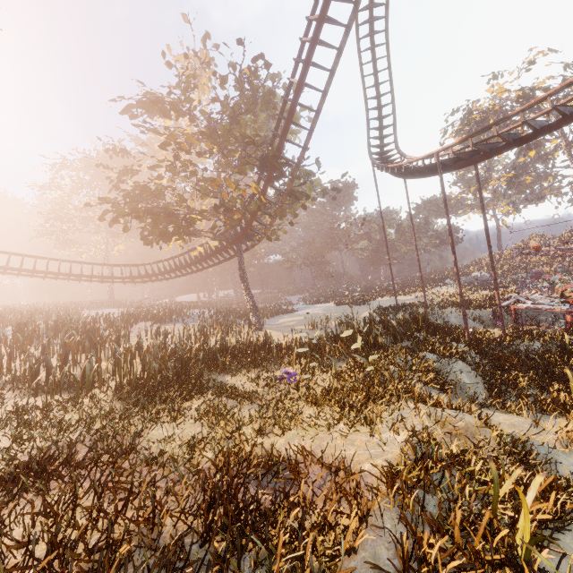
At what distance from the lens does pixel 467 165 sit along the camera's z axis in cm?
1374

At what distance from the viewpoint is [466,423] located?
19.5ft

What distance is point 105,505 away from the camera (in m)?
4.00

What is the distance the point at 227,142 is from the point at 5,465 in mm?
16963

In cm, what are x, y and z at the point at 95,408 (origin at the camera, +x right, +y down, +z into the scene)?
(-492, 315, 738)

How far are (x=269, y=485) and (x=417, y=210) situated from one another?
7590 centimetres

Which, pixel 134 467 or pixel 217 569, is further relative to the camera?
pixel 134 467

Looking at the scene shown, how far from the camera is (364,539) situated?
11.7 ft

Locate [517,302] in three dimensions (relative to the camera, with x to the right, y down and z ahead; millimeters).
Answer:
(16825, 1139, 20828)

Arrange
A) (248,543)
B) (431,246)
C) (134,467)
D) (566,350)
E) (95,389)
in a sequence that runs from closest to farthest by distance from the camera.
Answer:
(248,543), (134,467), (95,389), (566,350), (431,246)

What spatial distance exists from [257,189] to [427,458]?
15467 millimetres

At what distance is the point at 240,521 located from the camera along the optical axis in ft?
11.8

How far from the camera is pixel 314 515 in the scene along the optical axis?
3.94 metres

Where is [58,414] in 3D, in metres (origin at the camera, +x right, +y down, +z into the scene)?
(-5.67, 3.17, 7.13)

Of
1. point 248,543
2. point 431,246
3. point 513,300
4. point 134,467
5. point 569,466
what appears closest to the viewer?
point 248,543

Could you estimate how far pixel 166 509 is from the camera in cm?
377

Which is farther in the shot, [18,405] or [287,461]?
[18,405]

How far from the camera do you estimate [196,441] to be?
525 centimetres

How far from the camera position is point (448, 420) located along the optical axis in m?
6.14

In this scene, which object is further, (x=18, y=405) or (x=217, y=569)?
(x=18, y=405)

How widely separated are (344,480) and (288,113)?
1604cm

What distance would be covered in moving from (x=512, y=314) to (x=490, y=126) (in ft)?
37.8

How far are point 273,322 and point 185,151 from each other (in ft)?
55.2
